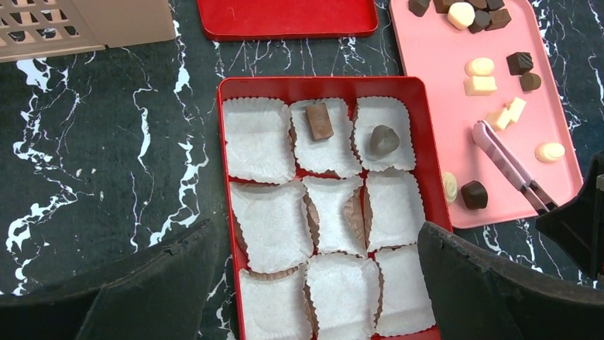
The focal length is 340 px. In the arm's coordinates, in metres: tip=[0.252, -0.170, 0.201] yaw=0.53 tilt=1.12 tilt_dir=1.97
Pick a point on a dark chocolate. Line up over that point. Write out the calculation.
Dark chocolate: at (482, 17)
Where the gripper would land: (270, 248)
Gap right in the image ≈ 0.258 m
Gap up in the image ≈ 0.295 m
Image right, in the arm's axes = (cos(yaw), sin(yaw)) = (cos(0.53), sin(0.53)) = (0.863, 0.506)
Image up, in the arm's axes = (-sin(yaw), cos(yaw)) = (-0.506, 0.863)
Move = gap right × image right + gap up × image up = 0.258 × (0.863, 0.506) + 0.295 × (-0.506, 0.863) = (0.073, 0.385) m
Goal = tip + move = (0.252, -0.170) + (0.073, 0.385) = (0.325, 0.215) m
Length of the move = √(0.073² + 0.385²) = 0.392 m
Already lined up (within 0.02 m)? 0.392 ≥ 0.02, so no
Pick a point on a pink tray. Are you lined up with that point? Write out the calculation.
Pink tray: at (438, 48)
Where the gripper would land: (270, 248)
Gap right in the image ≈ 0.201 m
Gap up in the image ≈ 0.250 m
Image right, in the arm's axes = (cos(yaw), sin(yaw)) = (cos(0.53), sin(0.53)) = (0.863, 0.506)
Image up, in the arm's axes = (-sin(yaw), cos(yaw)) = (-0.506, 0.863)
Move = gap right × image right + gap up × image up = 0.201 × (0.863, 0.506) + 0.250 × (-0.506, 0.863) = (0.047, 0.317) m
Goal = tip + move = (0.252, -0.170) + (0.047, 0.317) = (0.299, 0.147) m
Length of the move = √(0.047² + 0.317²) = 0.320 m
Lined up (within 0.02 m)? 0.320 ≥ 0.02, so no
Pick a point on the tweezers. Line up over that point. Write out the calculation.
Tweezers: at (484, 135)
Where the gripper would land: (270, 248)
Gap right in the image ≈ 0.235 m
Gap up in the image ≈ 0.128 m
Image right, in the arm's axes = (cos(yaw), sin(yaw)) = (cos(0.53), sin(0.53)) = (0.863, 0.506)
Image up, in the arm's axes = (-sin(yaw), cos(yaw)) = (-0.506, 0.863)
Move = gap right × image right + gap up × image up = 0.235 × (0.863, 0.506) + 0.128 × (-0.506, 0.863) = (0.138, 0.229) m
Goal = tip + move = (0.252, -0.170) + (0.138, 0.229) = (0.390, 0.059) m
Length of the move = √(0.138² + 0.229²) = 0.267 m
Already lined up (within 0.02 m)? 0.267 ≥ 0.02, so no
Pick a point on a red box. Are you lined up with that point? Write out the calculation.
Red box: at (293, 89)
Where the gripper would land: (270, 248)
Gap right in the image ≈ 0.013 m
Gap up in the image ≈ 0.148 m
Image right, in the arm's axes = (cos(yaw), sin(yaw)) = (cos(0.53), sin(0.53)) = (0.863, 0.506)
Image up, in the arm's axes = (-sin(yaw), cos(yaw)) = (-0.506, 0.863)
Move = gap right × image right + gap up × image up = 0.013 × (0.863, 0.506) + 0.148 × (-0.506, 0.863) = (-0.064, 0.134) m
Goal = tip + move = (0.252, -0.170) + (-0.064, 0.134) = (0.188, -0.036) m
Length of the move = √((-0.064)² + 0.134²) = 0.148 m
Lined up (within 0.02 m)? 0.148 ≥ 0.02, so no
